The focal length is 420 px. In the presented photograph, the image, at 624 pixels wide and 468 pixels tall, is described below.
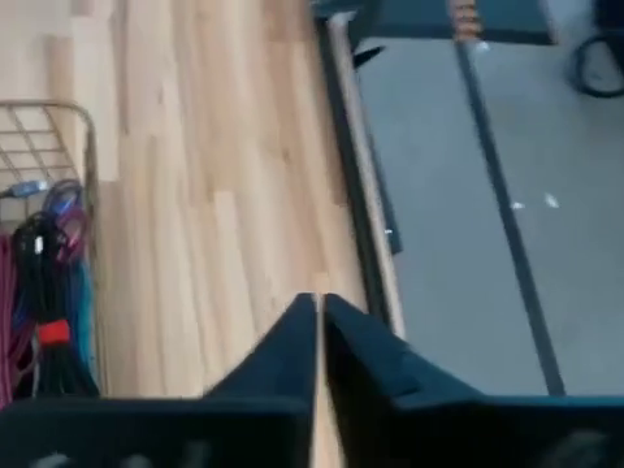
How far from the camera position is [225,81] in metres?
0.508

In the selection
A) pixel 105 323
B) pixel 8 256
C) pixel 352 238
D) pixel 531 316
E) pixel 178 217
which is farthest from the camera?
pixel 531 316

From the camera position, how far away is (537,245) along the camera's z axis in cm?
170.1

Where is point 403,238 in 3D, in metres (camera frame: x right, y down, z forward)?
(0.318, 0.016, 1.519)

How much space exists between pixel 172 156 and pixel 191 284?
5.67 inches

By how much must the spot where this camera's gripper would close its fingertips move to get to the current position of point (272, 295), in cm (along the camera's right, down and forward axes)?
(-4.6, 4.7, 34.9)

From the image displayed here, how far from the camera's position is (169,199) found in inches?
17.73

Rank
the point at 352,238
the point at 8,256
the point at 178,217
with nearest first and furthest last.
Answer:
1. the point at 8,256
2. the point at 178,217
3. the point at 352,238

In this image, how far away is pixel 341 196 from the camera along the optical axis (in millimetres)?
516

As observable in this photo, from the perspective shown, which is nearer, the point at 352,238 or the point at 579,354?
the point at 352,238

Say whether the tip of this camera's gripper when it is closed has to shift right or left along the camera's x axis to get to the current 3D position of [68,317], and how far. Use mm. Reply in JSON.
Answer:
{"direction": "left", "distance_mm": 212}

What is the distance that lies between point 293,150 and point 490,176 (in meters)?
1.407

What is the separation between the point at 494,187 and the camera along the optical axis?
1.708m

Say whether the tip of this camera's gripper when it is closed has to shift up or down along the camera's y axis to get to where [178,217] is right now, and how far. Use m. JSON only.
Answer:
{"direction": "up", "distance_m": 0.037}

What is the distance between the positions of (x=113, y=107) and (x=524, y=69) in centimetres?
195.8

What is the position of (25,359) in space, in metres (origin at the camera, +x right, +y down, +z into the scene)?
(-0.237, 0.104, 0.333)

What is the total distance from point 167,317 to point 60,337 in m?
0.101

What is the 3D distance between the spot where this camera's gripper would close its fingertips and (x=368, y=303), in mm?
391

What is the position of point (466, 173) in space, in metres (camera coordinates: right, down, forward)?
(0.589, -0.232, 1.683)

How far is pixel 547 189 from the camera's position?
179.1 cm

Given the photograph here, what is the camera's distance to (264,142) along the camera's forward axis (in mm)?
503

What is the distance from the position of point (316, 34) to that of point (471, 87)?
144.1 centimetres

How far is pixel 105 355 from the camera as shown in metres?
0.392

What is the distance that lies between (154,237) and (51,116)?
0.170m

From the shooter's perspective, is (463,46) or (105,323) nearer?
(105,323)

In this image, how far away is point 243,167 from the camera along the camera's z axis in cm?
48.7

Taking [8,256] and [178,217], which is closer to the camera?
[8,256]
